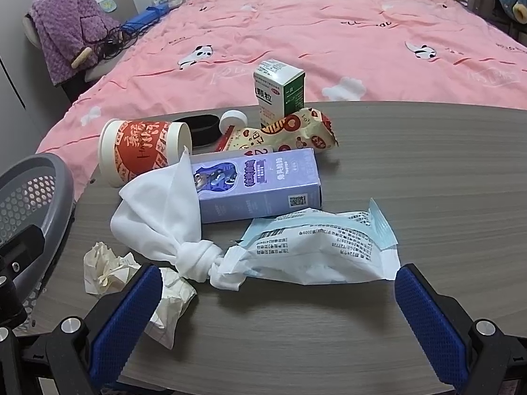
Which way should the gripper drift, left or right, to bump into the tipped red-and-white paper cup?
left
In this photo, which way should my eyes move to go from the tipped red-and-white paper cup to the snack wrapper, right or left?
right
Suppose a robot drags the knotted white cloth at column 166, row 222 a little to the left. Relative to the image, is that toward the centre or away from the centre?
away from the centre
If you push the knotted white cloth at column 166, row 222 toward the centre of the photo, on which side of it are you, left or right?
left
